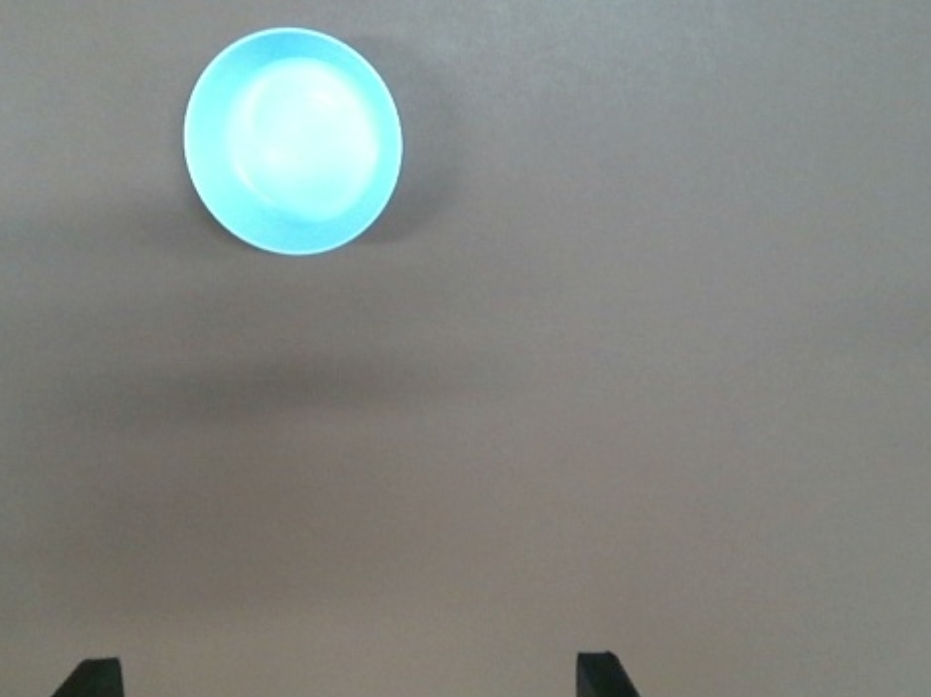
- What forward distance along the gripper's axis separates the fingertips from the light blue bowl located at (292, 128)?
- approx. 0.306 m
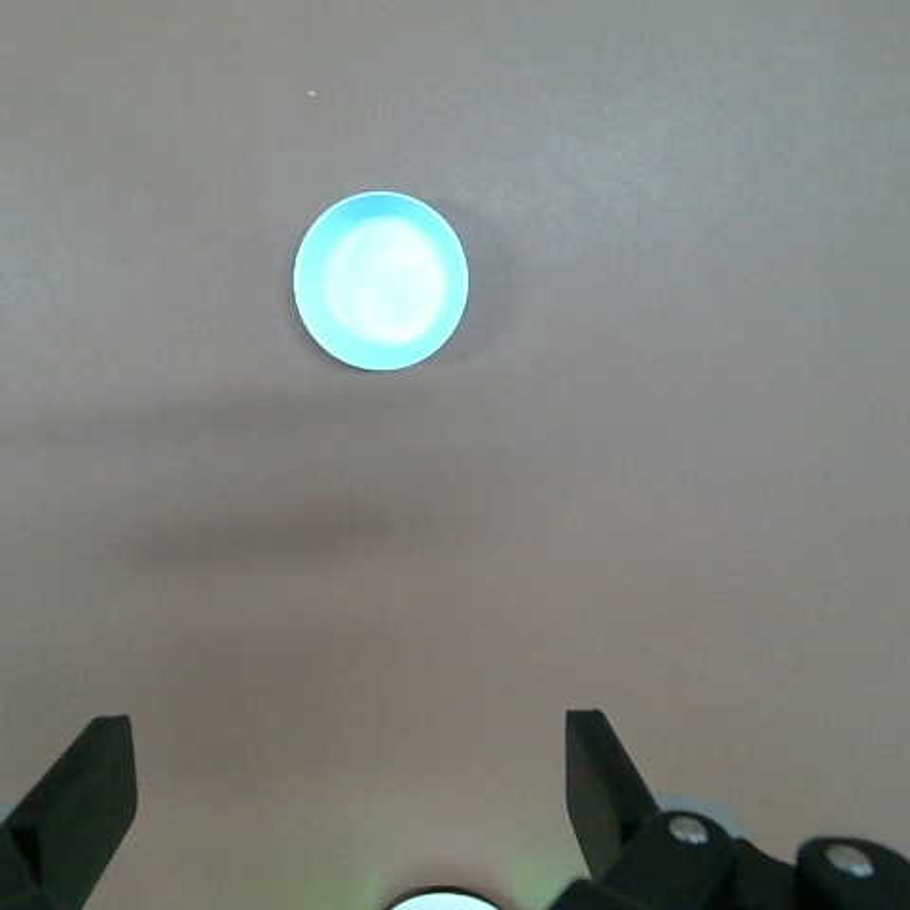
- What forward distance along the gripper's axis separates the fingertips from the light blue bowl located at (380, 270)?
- approx. 0.387 m
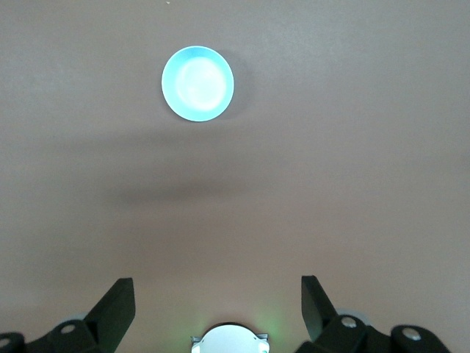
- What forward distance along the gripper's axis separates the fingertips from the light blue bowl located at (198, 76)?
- approx. 0.356 m
